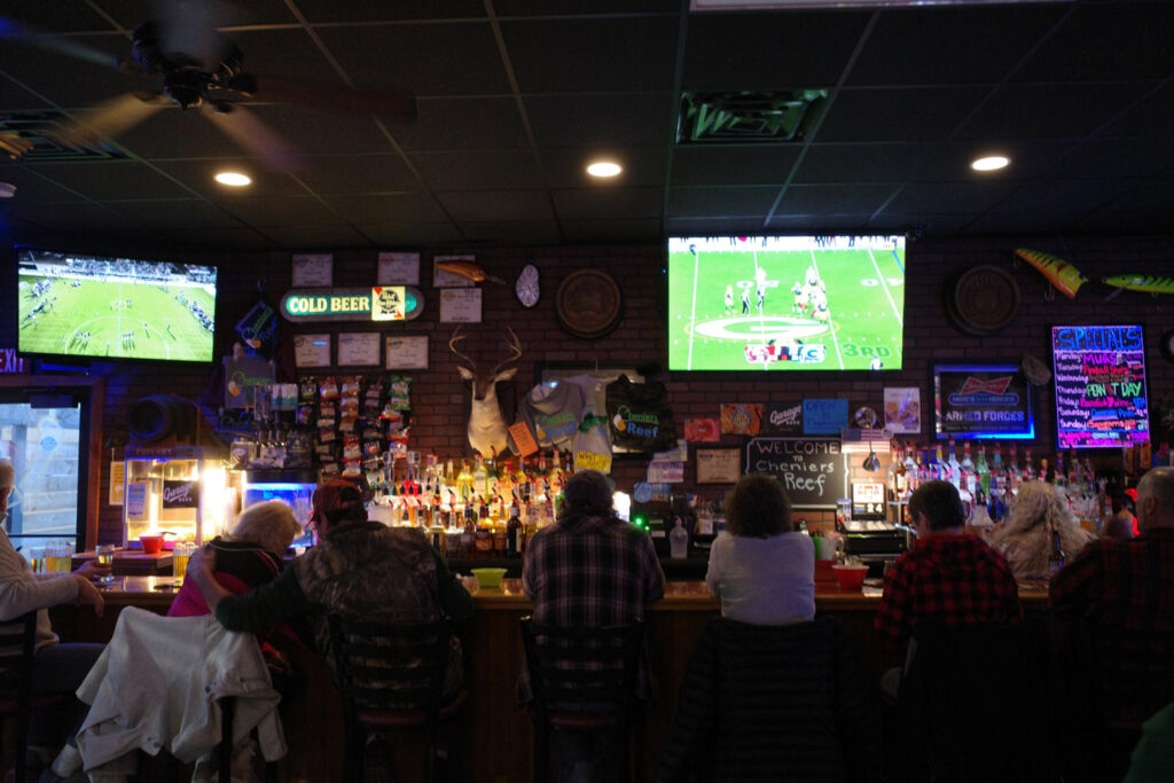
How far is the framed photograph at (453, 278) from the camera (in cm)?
630.9
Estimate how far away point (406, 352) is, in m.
6.309
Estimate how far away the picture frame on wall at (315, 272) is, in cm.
640.2
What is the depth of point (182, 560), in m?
4.746
